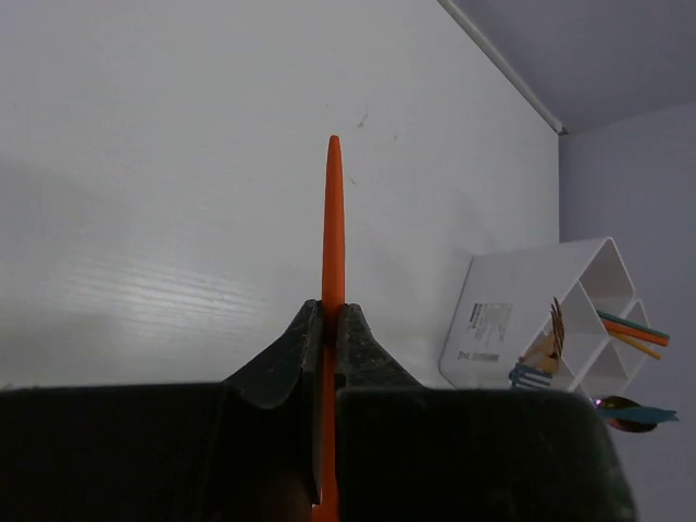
<question>In this image, which is closer: the spot at <252, 58> or the spot at <114, 201>?</question>
<answer>the spot at <114, 201></answer>
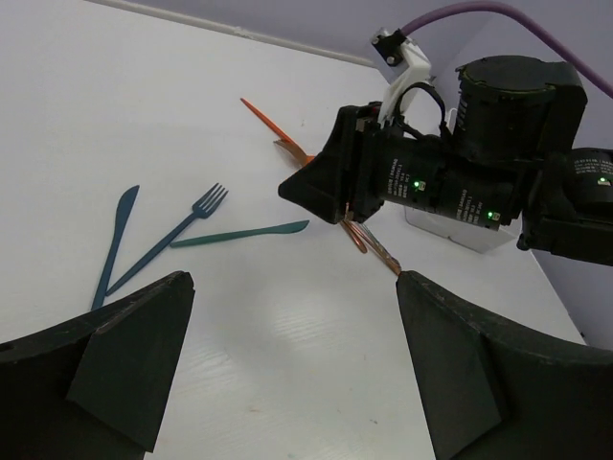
<question>In this image, which is closer: the spot at <264, 126> or the spot at <274, 384>?</question>
<answer>the spot at <274, 384></answer>
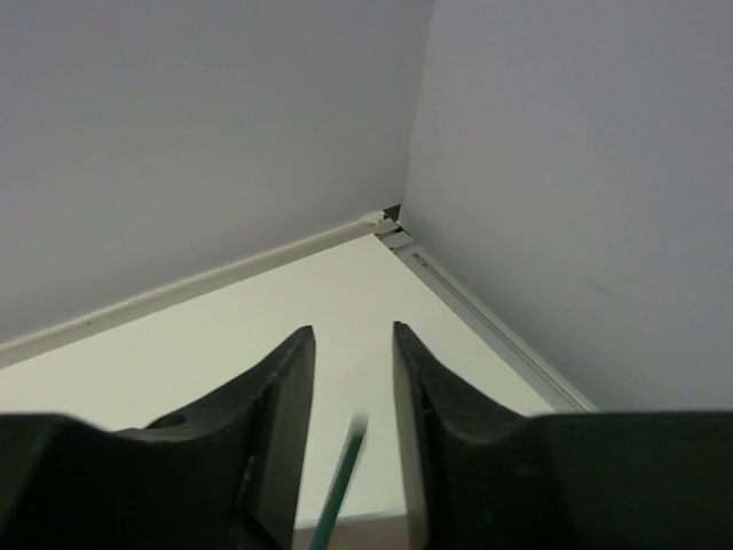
<question>In this image, which is closer: the spot at <336, 189> or the spot at <698, 214>?</question>
<answer>the spot at <698, 214></answer>
